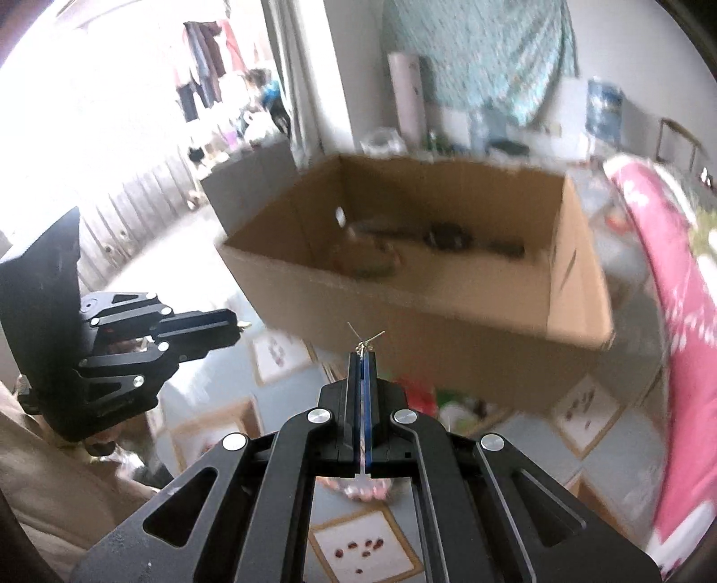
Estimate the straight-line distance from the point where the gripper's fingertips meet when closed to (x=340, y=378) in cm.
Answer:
13.2

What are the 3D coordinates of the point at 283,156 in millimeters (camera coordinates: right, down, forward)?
(-446, -735, 1300)

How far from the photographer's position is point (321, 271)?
1.183 feet

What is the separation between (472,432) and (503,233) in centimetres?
23.6

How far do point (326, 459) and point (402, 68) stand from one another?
1.908 m

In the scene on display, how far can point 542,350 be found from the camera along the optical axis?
0.414ft

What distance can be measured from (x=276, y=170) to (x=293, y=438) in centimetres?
151.6

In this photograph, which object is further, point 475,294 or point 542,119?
point 542,119

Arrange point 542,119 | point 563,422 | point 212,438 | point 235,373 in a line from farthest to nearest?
point 542,119 > point 235,373 > point 212,438 > point 563,422

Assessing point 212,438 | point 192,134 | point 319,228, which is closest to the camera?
point 212,438

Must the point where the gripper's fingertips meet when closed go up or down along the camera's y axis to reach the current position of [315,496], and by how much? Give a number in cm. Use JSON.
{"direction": "down", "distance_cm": 12.6}

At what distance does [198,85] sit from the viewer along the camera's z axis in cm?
120.1

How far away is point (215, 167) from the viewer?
1.145 m

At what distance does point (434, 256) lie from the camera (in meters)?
0.340

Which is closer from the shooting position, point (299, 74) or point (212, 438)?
point (212, 438)

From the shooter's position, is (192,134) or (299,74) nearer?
(299,74)

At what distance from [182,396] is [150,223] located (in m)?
2.234

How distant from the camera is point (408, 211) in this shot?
35.4 centimetres

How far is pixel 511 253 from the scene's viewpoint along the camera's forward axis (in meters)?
0.305

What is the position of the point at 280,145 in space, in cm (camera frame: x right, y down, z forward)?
(-45.2, -78.3, 125.0)

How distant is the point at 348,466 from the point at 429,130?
81.38 inches

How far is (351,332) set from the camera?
217 mm

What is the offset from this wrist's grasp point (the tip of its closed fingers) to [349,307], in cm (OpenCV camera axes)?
(-1.3, -2.7, 6.2)

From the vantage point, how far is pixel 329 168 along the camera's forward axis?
350 mm

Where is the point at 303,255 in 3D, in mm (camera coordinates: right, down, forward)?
(-82, -50, 351)

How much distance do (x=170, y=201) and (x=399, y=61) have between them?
2.015 meters

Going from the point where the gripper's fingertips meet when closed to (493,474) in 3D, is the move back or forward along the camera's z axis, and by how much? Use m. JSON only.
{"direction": "back", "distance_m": 0.077}
